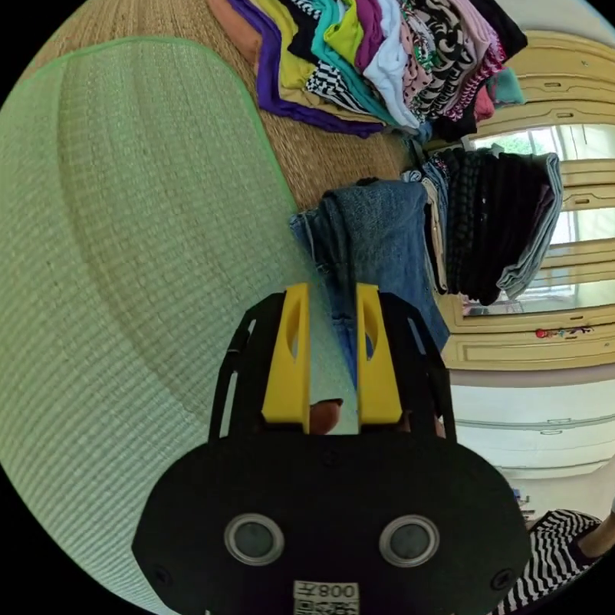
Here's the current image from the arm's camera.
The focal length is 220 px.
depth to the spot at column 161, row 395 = 19.9 centimeters
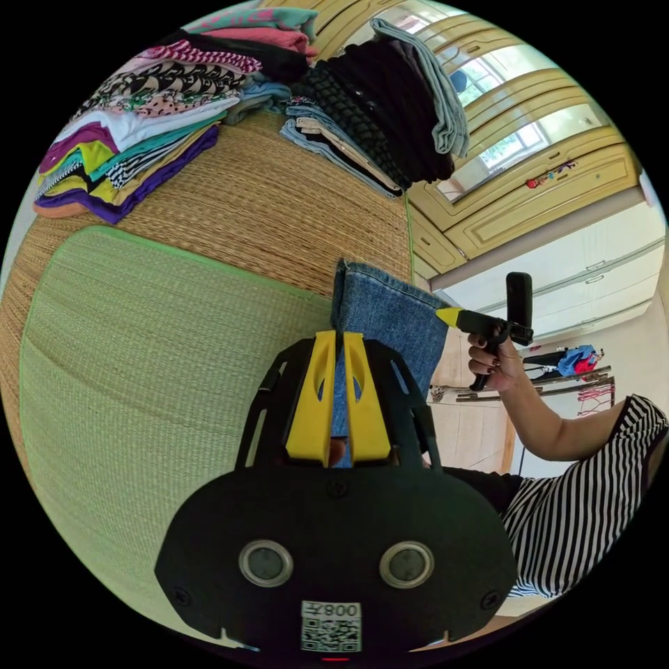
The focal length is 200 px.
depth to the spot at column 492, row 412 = 259.7 centimeters
